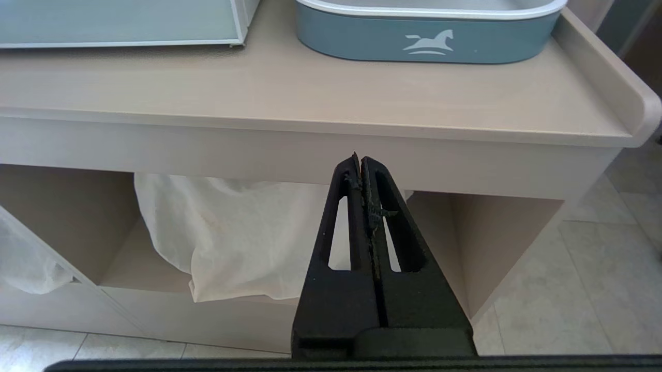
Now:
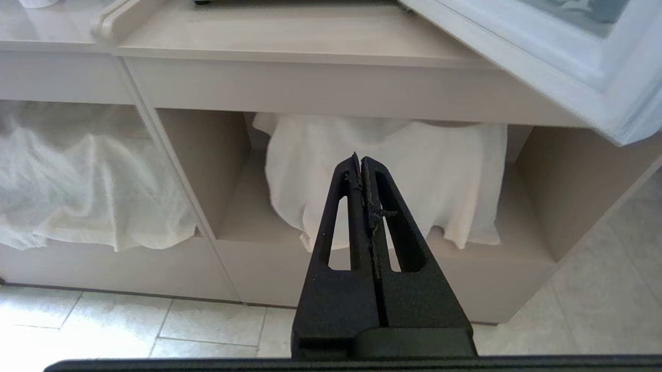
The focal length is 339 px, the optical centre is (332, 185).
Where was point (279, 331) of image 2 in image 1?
hidden
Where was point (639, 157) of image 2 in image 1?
[532, 220]
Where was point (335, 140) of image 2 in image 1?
[202, 185]
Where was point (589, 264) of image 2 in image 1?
[540, 298]
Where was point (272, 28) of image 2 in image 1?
[59, 72]
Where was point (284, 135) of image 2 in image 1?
[145, 180]
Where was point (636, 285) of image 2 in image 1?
[588, 321]
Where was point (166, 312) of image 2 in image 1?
[77, 349]
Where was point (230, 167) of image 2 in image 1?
[120, 202]
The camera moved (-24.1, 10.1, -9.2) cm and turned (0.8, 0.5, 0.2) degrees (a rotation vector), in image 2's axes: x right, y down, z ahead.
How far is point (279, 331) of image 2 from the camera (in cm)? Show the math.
Match in image 1: hidden, so can't triangulate
Depth by eye ≈ 106.1 cm
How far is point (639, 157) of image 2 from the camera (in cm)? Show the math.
Match in image 1: (532, 220)
Lens distortion: small
Without the rotation = (532, 220) rotated by (-0.8, -0.5, -0.2) degrees = (528, 224)
Disparity in x = 528 - 639 = -111 px
Pixels from centre = 528 - 332 = 196 px
Depth = (focal length * move right - pixels from centre * move ahead) / disparity = (339 * (-24.1) - 196 * (-9.2)) / (-111) = (-8169.9 - (-1803.2)) / (-111) = -6366.7 / (-111) = 57.4 cm
